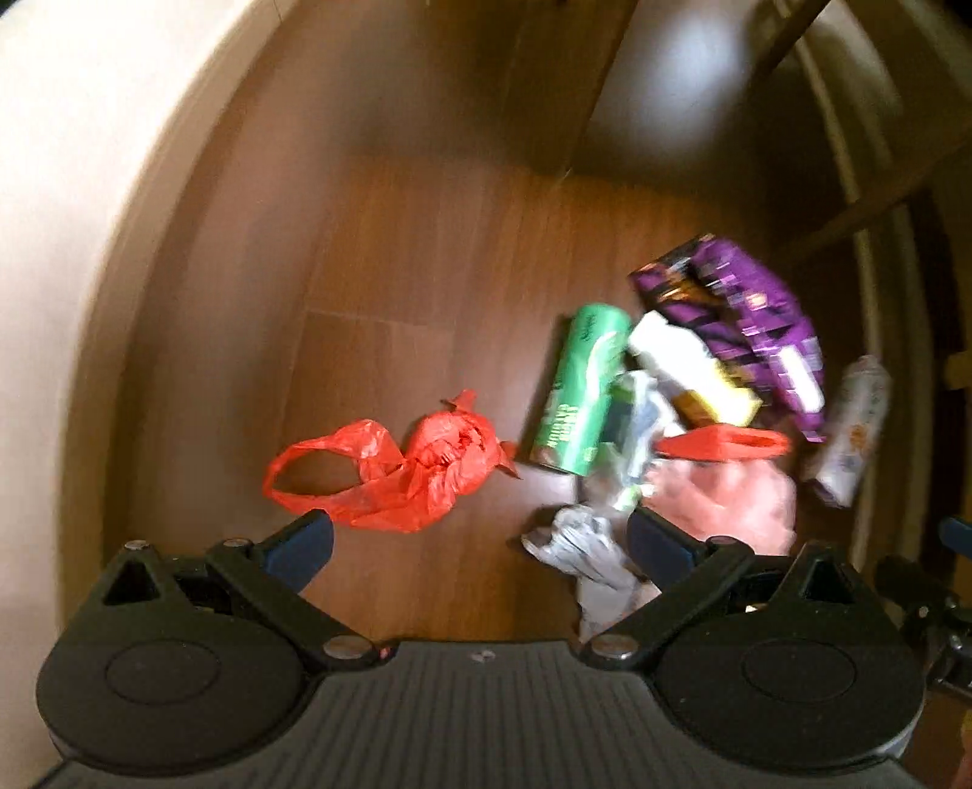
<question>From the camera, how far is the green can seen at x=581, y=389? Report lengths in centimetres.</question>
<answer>35.4 cm</answer>
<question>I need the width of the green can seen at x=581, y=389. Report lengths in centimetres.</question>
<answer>4.9 cm</answer>
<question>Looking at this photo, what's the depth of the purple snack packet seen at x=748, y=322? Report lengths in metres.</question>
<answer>0.331 m</answer>
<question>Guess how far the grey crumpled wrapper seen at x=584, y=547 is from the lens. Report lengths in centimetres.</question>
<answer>34.0 cm</answer>
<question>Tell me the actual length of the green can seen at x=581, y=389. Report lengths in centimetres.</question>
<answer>14.3 cm</answer>
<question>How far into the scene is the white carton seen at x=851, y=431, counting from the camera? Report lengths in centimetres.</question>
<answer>34.7 cm</answer>
